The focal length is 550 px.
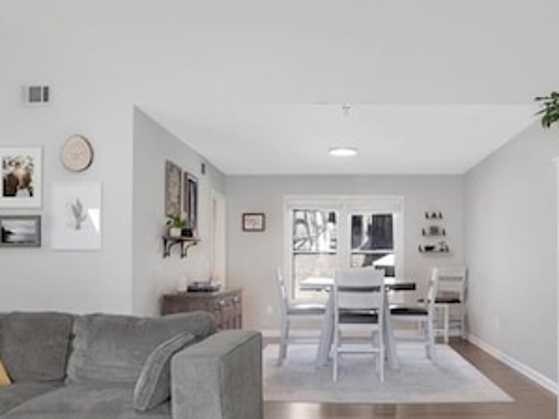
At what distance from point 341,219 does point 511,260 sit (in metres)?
3.08

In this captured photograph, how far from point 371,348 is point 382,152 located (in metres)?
2.47

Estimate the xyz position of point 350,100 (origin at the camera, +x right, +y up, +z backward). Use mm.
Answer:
(579, 847, -4413)

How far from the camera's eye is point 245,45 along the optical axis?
4.51 m

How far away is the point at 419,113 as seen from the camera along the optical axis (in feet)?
15.1

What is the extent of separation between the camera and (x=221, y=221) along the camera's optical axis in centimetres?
787

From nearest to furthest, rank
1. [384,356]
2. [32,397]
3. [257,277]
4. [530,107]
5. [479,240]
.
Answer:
[32,397] → [530,107] → [384,356] → [479,240] → [257,277]

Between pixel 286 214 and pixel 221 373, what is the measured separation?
18.8ft

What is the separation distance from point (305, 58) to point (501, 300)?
130 inches

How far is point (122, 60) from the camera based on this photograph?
15.2 feet

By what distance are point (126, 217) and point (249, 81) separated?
56.2 inches

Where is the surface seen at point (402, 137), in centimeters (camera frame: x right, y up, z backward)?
(125, 71, -550)

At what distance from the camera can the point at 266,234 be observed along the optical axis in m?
8.03

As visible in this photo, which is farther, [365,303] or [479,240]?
[479,240]

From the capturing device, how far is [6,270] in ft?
15.1

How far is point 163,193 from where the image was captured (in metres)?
5.17

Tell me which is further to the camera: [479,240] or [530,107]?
[479,240]

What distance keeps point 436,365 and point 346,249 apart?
3.06m

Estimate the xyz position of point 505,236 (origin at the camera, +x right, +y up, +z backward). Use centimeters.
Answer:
(240, -29, -559)

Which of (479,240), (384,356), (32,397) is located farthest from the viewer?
(479,240)

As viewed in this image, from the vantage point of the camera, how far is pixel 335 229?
8.11 metres

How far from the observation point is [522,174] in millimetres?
5083

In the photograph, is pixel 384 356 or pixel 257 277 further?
pixel 257 277
